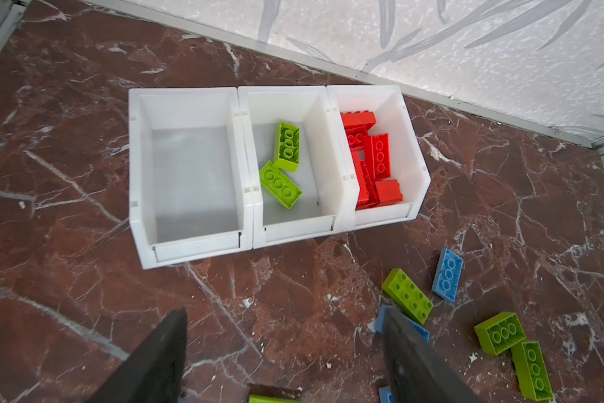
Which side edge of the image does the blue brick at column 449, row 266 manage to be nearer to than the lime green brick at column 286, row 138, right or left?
right
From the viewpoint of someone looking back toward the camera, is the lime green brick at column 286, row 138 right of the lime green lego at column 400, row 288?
yes
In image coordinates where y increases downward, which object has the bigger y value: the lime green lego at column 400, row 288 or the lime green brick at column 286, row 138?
the lime green lego
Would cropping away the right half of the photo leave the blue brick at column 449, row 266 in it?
no
